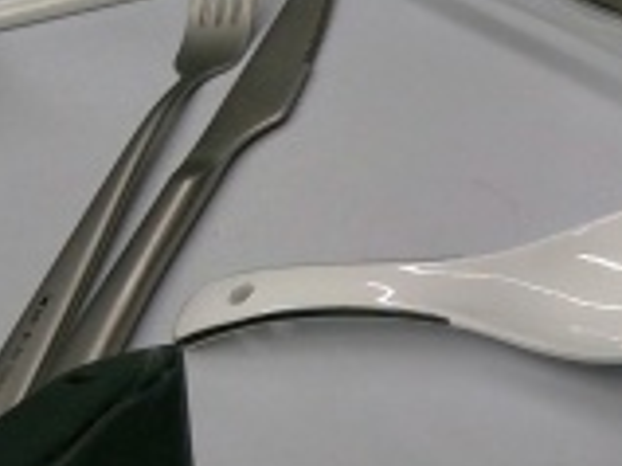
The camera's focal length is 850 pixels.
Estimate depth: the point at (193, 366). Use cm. about 20.3 centimeters
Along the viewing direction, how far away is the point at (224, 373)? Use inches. about 7.8 inches
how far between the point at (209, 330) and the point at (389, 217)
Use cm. about 5.3 centimeters
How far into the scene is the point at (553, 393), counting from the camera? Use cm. about 16.8 centimeters
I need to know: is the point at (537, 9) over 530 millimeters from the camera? no
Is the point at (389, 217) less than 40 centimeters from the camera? yes
